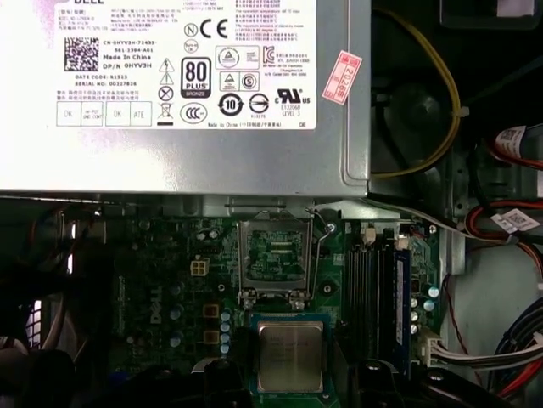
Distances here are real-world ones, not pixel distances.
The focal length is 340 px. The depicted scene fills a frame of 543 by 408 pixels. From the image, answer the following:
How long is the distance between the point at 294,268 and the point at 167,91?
0.547 feet

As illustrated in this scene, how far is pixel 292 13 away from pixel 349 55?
0.069 feet

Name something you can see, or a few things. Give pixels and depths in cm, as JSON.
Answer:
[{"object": "grey power supply", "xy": [187, 94], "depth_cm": 9.8}, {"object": "open socket", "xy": [276, 253], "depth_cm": 23.9}, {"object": "cpu", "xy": [290, 355], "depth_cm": 14.9}]

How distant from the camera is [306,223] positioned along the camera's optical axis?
23.9 centimetres

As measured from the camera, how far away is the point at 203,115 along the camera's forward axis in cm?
9.8

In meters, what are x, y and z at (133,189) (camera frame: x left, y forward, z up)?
(0.040, 0.099, 0.006)

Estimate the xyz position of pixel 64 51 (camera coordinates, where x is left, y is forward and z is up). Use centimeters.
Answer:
(6.1, 9.8, 4.6)

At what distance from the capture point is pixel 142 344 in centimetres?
23.7

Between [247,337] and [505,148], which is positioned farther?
[505,148]

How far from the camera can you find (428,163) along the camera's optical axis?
0.19m

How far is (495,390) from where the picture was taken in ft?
0.64

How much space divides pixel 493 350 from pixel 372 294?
0.373ft

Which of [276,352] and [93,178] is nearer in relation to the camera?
[93,178]

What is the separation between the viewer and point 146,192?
9.9cm

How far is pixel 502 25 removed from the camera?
10.2 cm

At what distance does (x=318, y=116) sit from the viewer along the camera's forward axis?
9.9 centimetres

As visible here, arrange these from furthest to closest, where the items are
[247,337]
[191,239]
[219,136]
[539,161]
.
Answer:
[191,239] → [539,161] → [247,337] → [219,136]

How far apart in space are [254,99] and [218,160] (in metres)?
0.02
